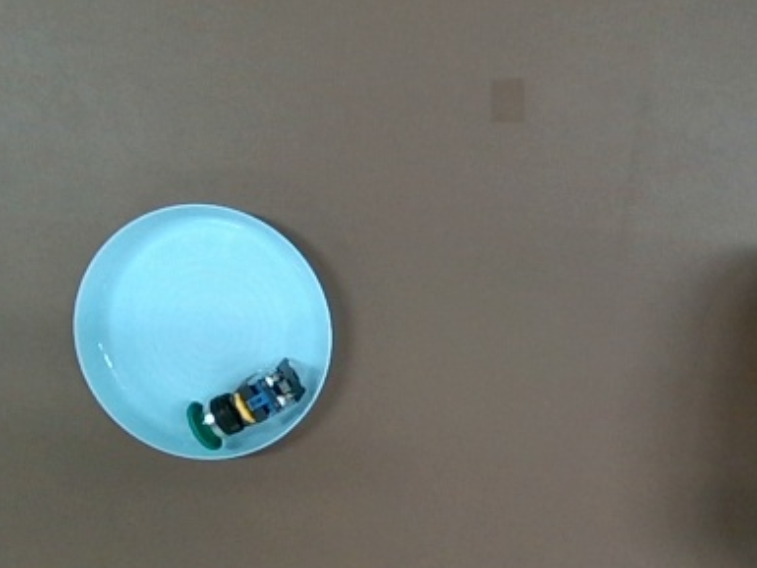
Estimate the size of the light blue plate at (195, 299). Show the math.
Actual span: about 18.5 cm
Opposite edges: (75, 332), (331, 332)
Apparent span = 331 - 75 = 256 px
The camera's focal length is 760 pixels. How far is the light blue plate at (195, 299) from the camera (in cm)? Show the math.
Distance = focal length * actual span / apparent span = 760 * 18.5 / 256 = 54.9 cm
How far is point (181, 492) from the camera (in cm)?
58.1
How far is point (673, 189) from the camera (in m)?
0.55
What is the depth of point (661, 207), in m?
0.55
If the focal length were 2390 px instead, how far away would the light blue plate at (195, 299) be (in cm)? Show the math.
Distance = focal length * actual span / apparent span = 2390 * 18.5 / 256 = 172.7 cm
